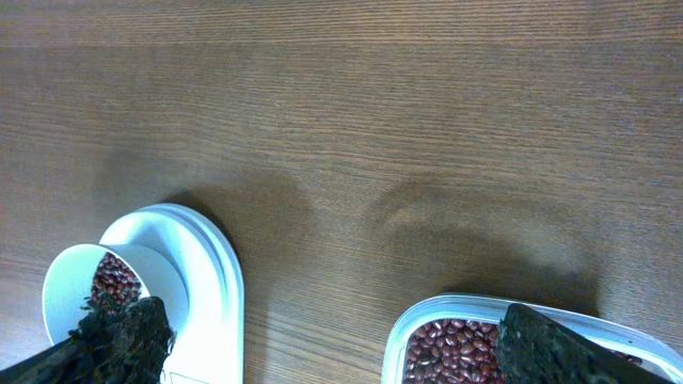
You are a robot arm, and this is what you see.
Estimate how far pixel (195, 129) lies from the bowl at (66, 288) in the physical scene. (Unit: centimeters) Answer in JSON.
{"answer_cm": 17.5}
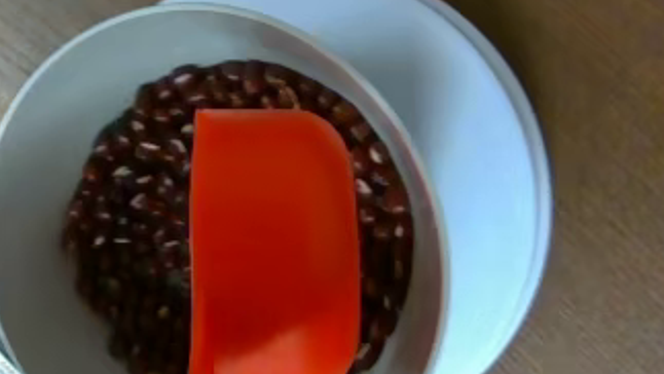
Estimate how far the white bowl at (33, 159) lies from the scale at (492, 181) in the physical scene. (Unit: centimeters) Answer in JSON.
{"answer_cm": 12.3}
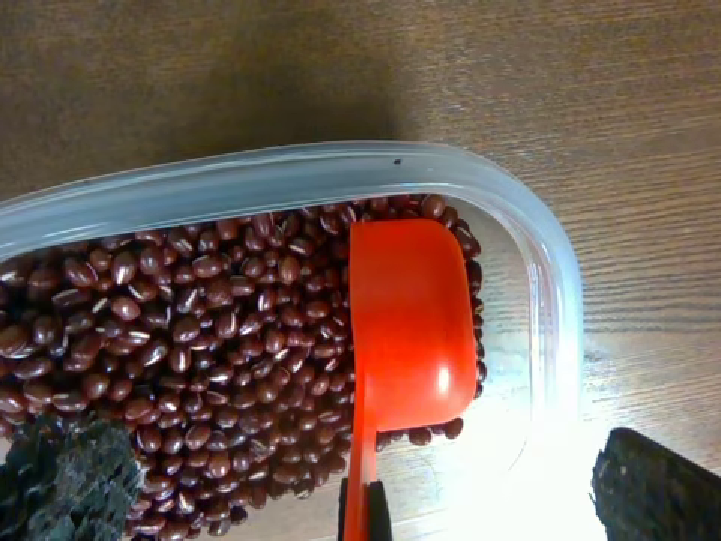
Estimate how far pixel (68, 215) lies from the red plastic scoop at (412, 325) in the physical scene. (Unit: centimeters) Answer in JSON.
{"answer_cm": 8.1}
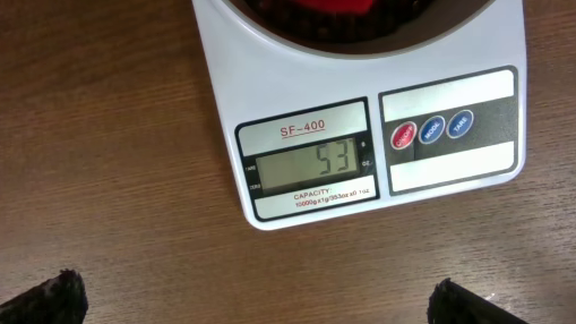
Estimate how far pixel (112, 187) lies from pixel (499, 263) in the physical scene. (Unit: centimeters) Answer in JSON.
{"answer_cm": 23.6}
